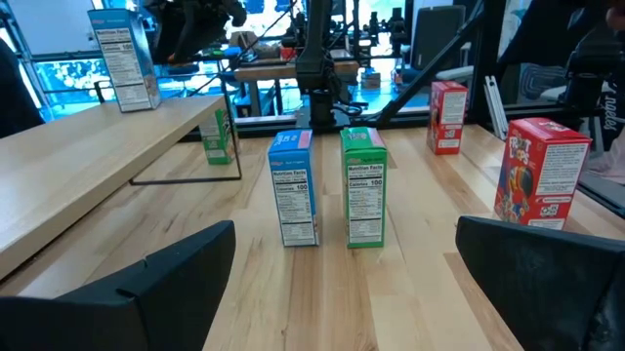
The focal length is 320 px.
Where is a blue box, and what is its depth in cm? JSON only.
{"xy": [291, 159], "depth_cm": 33.7}
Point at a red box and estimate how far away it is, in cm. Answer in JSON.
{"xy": [545, 151], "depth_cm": 31.9}
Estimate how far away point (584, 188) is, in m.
0.473
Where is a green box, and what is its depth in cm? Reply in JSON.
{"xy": [363, 155], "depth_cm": 32.5}
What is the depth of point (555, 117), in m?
0.797
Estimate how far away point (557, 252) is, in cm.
6.9
